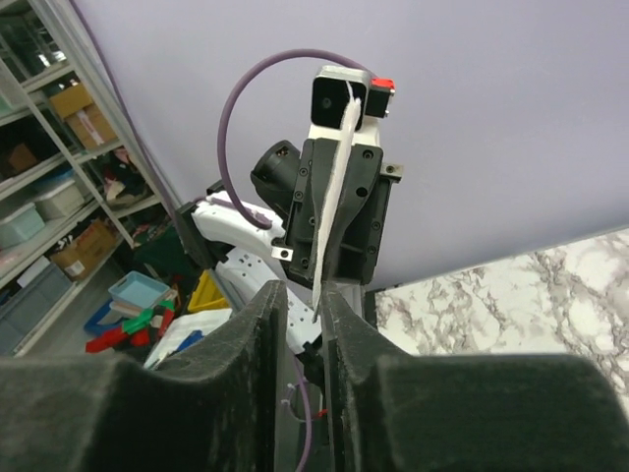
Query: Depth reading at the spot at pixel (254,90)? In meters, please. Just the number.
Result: 0.701
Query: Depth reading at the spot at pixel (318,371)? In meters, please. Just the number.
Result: 0.602
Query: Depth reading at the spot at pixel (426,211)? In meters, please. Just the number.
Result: 0.814
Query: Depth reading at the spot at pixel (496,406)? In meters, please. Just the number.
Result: 0.030
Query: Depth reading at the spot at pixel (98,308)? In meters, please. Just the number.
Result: 2.898
